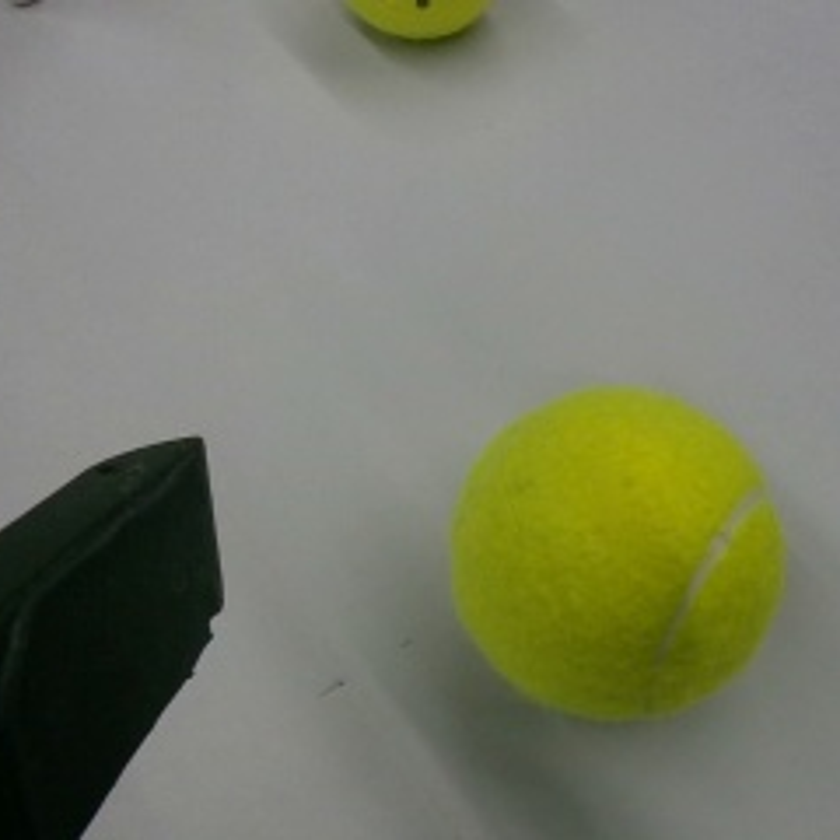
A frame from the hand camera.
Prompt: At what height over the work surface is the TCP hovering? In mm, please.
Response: 82 millimeters

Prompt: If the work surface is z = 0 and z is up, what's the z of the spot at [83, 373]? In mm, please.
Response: 0 millimeters

